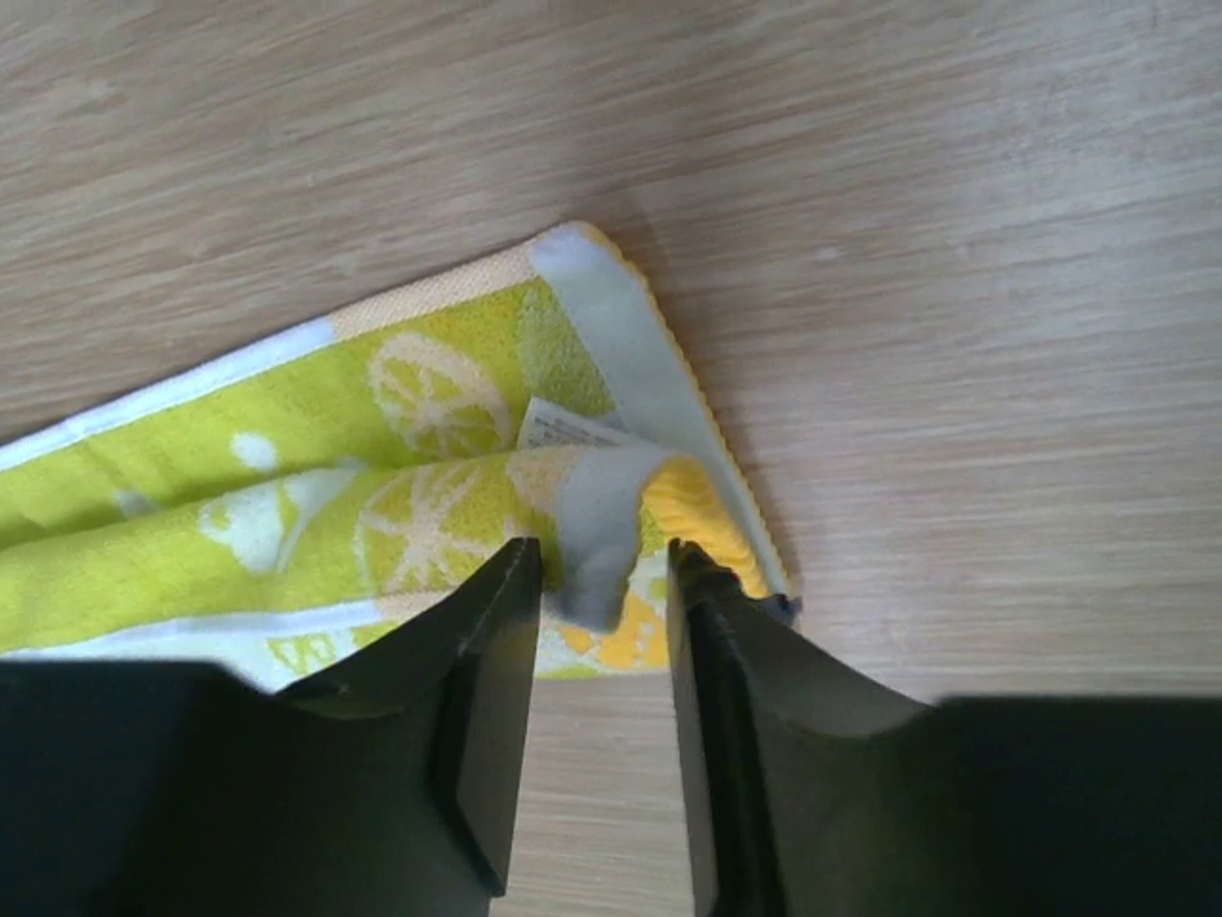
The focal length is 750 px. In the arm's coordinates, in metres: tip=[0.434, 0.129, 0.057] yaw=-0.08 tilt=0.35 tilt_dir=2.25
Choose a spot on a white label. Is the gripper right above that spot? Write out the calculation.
White label: at (548, 425)
Spot straight below the gripper: (599, 547)
Error right in the image ~ -0.017 m
Error up in the image ~ 0.013 m
Image right, in the arm's axes = (cos(yaw), sin(yaw)) = (cos(-0.08), sin(-0.08)) = (0.997, -0.080)
Image up, in the arm's axes = (-sin(yaw), cos(yaw)) = (0.080, 0.997)
Move = error right * image right + error up * image up = -0.017 * (0.997, -0.080) + 0.013 * (0.080, 0.997) = (-0.016, 0.014) m
New position = tip + move = (0.434, 0.129) + (-0.016, 0.014) = (0.418, 0.143) m
Length of the move = sqrt((-0.016)**2 + 0.014**2) = 0.021 m
Lined up (within 0.02 m)? 0.021 >= 0.02, so no
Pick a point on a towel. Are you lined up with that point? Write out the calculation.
Towel: at (260, 511)
Spot straight below the gripper: (599, 547)
Error right in the image ~ -0.099 m
Error up in the image ~ -0.026 m (measured parallel to the ground, though from here the point appears above the landing spot)
Image right, in the arm's axes = (cos(yaw), sin(yaw)) = (cos(-0.08), sin(-0.08)) = (0.997, -0.080)
Image up, in the arm's axes = (-sin(yaw), cos(yaw)) = (0.080, 0.997)
Move = error right * image right + error up * image up = -0.099 * (0.997, -0.080) + (-0.026) * (0.080, 0.997) = (-0.101, -0.018) m
New position = tip + move = (0.434, 0.129) + (-0.101, -0.018) = (0.333, 0.111) m
Length of the move = sqrt((-0.101)**2 + (-0.018)**2) = 0.103 m
Lined up (within 0.02 m)? 0.103 >= 0.02, so no
